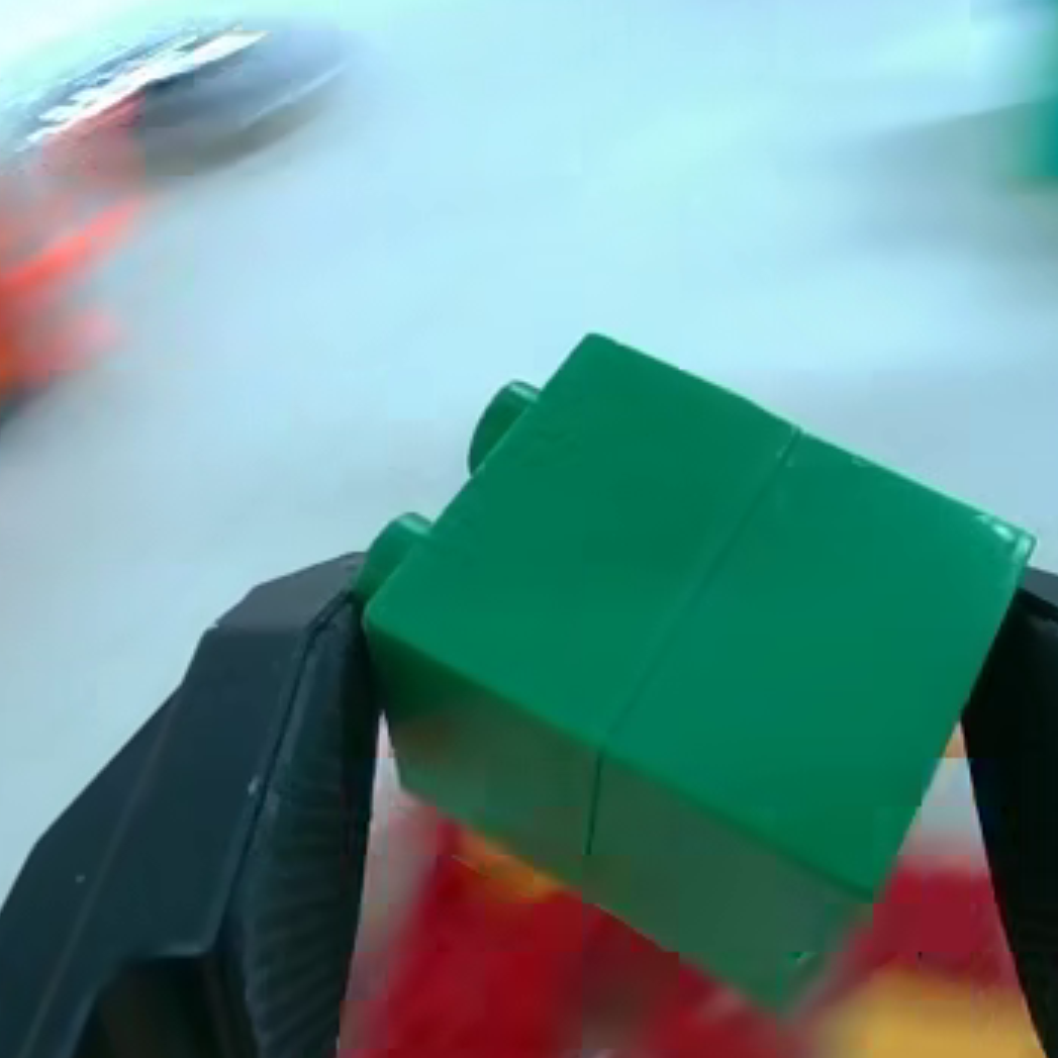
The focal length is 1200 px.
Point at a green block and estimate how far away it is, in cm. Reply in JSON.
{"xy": [680, 650], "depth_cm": 8.7}
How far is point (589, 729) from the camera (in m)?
0.084
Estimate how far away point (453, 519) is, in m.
0.094
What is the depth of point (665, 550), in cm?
9.2
